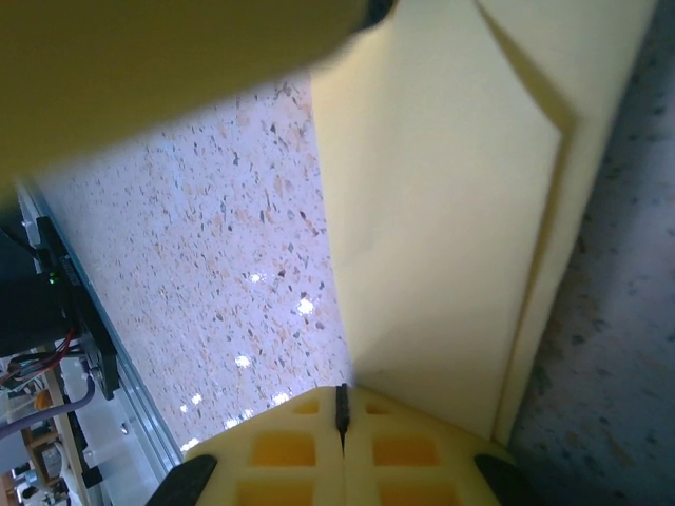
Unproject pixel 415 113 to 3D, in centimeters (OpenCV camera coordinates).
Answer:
(1.1, -2.2, 6.2)

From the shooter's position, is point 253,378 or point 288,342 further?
point 253,378

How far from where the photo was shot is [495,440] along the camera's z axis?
2.62 inches

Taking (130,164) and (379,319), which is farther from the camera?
(130,164)

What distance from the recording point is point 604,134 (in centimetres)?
4.6

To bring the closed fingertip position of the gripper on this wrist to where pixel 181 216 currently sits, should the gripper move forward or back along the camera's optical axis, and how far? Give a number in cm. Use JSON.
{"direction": "forward", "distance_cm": 5.3}

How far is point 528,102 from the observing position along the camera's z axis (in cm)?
5.0

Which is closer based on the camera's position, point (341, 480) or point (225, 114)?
point (341, 480)

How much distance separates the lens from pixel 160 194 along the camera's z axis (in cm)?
15.7

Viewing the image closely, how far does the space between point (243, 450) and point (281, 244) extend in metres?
0.050

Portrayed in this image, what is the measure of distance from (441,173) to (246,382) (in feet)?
0.350

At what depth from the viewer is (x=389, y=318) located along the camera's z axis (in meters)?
0.077

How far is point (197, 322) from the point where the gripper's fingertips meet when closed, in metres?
0.088

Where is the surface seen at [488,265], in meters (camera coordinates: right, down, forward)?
(0.021, 0.001, 0.059)

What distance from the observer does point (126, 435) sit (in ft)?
1.173

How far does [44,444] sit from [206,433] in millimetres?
2356

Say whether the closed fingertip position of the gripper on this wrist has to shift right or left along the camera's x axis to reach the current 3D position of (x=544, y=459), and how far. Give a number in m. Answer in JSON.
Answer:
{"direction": "right", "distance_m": 0.030}

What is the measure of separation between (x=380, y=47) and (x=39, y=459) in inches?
102.18

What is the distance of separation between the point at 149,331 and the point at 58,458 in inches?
94.64

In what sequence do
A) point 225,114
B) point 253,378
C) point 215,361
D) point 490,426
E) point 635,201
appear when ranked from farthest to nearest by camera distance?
point 215,361 > point 253,378 > point 225,114 > point 490,426 > point 635,201

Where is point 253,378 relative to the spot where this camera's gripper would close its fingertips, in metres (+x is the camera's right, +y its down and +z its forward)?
(-0.029, 0.005, 0.041)

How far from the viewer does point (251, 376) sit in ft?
0.443

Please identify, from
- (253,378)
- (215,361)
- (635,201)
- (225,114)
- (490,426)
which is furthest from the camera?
(215,361)

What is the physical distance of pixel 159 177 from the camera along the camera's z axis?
0.503ft

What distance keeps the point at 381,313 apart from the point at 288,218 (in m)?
0.034

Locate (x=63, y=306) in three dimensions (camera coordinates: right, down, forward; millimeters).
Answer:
(-238, 42, 353)

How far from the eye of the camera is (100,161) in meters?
0.212
